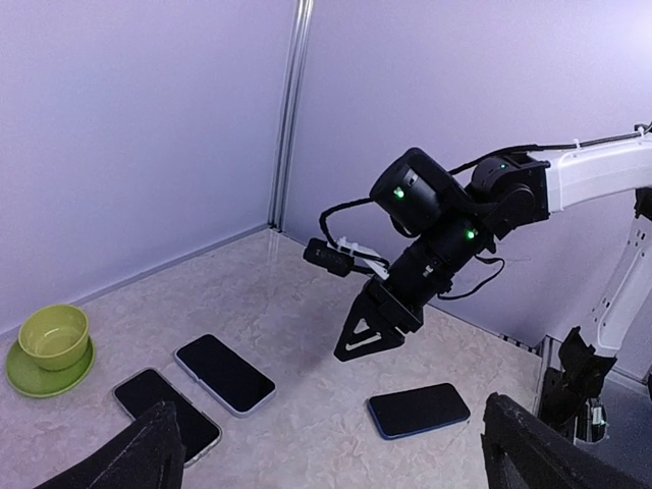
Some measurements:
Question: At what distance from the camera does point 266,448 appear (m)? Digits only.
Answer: 0.380

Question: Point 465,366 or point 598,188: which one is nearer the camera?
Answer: point 598,188

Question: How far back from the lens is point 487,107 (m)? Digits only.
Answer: 0.601

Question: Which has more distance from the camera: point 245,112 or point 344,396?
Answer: point 245,112

